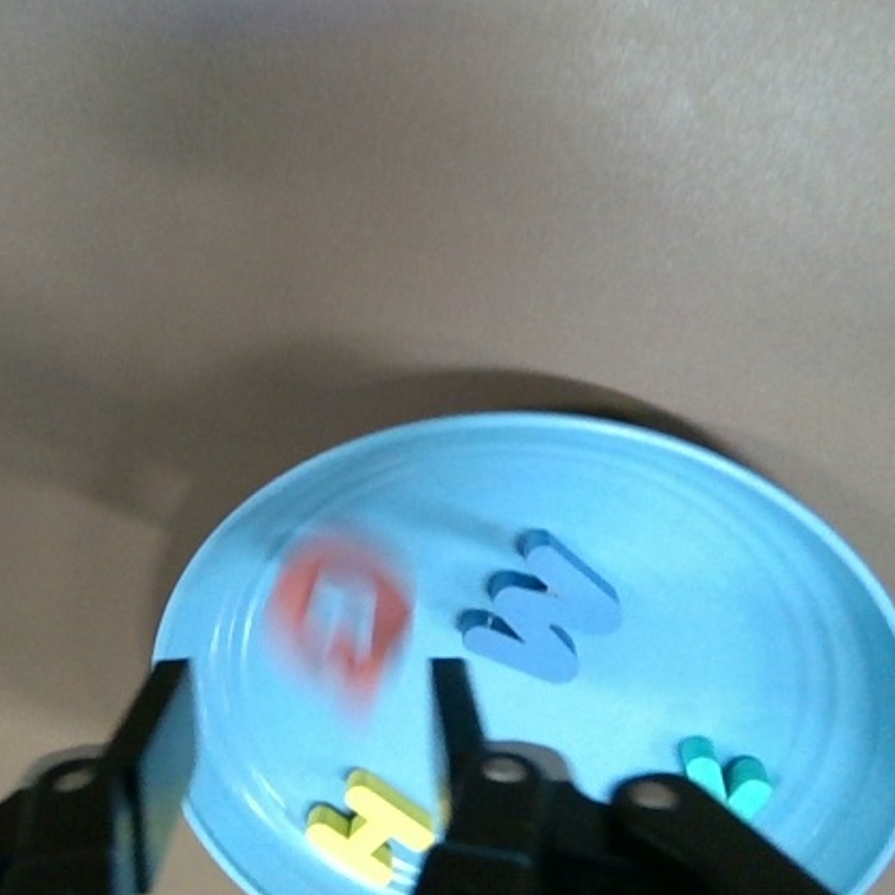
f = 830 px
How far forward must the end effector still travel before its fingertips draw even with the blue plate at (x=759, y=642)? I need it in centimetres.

4.8 cm

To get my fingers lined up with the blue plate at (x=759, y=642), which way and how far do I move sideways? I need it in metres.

Right 0.114 m

